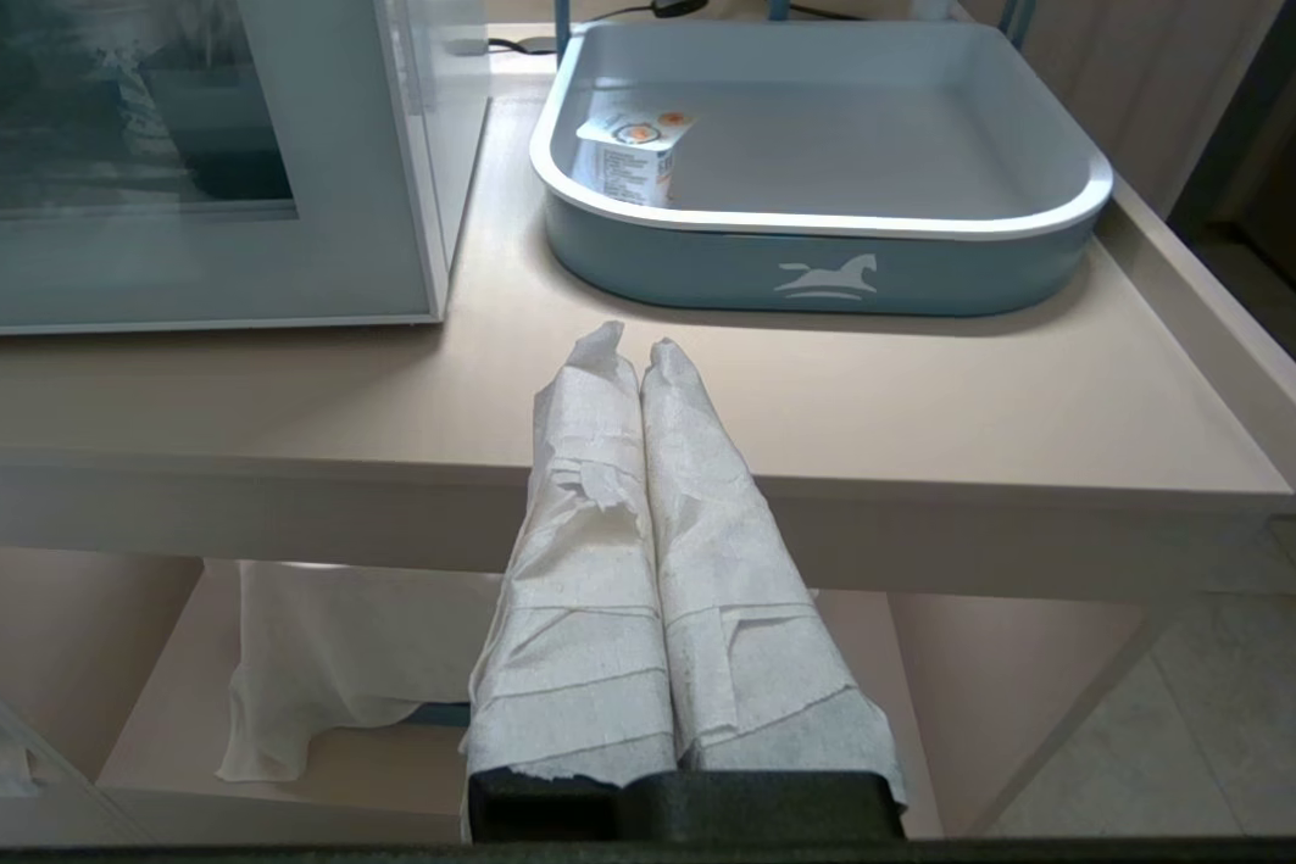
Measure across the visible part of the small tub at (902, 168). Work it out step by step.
Actual span ≈ 34.1 cm
Opposite edges: (535, 168), (1110, 168)
Span in pixels = 1110 - 535 = 575 px
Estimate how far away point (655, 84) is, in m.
0.703
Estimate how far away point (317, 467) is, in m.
0.400
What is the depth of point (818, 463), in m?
0.381
